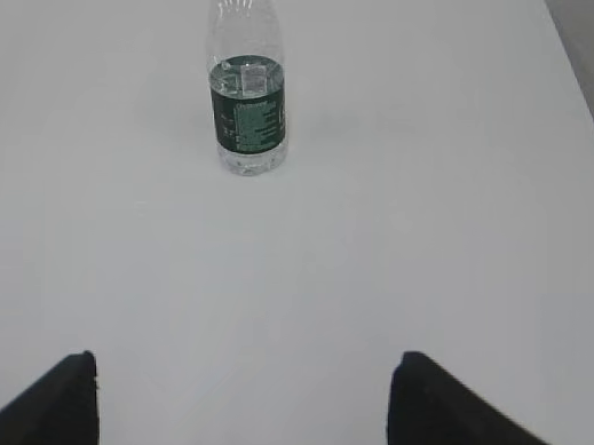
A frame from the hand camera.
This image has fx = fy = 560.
> What move in the plane at right angles to the fingers makes the tool tip face the bottle near (244, 40) head-on?
right by 0.4 inches, then up by 1.8 inches
> Tell me the distance between the camera and the bottle near (244, 40).
15.8 inches
